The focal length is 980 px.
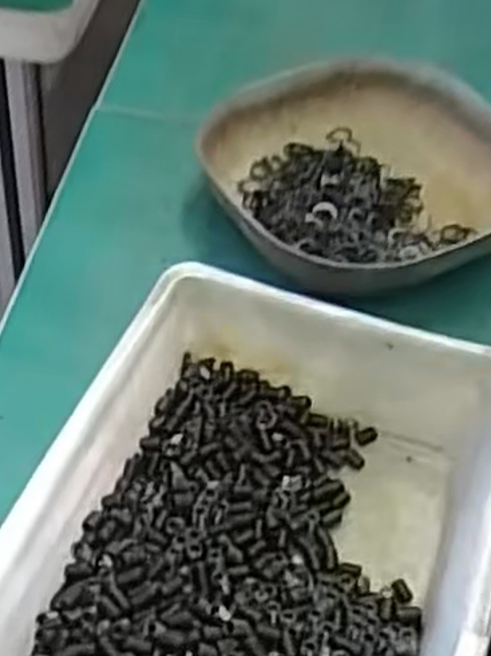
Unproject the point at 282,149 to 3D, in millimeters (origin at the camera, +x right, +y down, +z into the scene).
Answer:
(19, -91, 509)

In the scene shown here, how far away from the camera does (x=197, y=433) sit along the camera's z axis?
36.2 centimetres

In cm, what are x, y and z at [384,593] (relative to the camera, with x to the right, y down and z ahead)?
(4.7, 9.1, 33.3)

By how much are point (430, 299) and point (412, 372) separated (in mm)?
80

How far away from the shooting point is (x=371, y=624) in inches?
12.66

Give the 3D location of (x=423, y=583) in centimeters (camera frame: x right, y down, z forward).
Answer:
(6.2, 8.9, 34.0)

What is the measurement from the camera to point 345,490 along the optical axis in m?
0.36

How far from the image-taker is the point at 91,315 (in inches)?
16.60

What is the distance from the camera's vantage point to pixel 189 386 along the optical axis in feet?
1.24

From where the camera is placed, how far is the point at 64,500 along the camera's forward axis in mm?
311

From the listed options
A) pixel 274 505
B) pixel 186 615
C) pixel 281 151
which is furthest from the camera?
pixel 281 151

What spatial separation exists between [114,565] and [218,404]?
0.273 ft

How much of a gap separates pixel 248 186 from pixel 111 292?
10.1 centimetres

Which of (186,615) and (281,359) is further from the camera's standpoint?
(281,359)

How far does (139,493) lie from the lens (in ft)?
1.11

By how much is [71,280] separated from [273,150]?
0.437 feet

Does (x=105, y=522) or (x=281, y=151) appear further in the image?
(x=281, y=151)

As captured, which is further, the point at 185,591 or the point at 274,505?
the point at 274,505

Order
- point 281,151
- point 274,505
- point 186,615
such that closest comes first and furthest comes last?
point 186,615 → point 274,505 → point 281,151

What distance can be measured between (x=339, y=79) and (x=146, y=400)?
236 mm

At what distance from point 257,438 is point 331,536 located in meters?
0.04

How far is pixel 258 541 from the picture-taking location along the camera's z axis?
0.34 m

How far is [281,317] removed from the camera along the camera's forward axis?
14.48 inches
